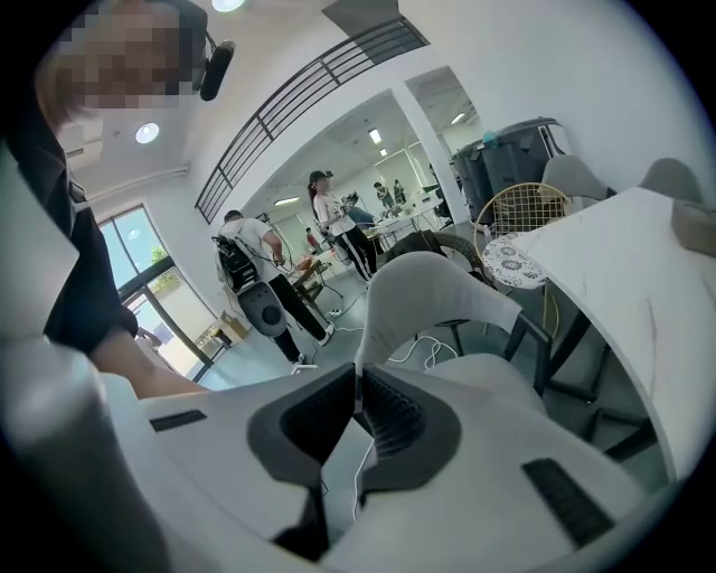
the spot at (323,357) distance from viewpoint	1.5 metres.
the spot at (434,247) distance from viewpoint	0.9 metres.
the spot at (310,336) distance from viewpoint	2.0 metres.
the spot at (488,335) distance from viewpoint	0.9 metres.
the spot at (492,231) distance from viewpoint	1.5 metres.
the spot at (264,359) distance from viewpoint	2.3 metres.
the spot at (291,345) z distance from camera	1.6 metres.
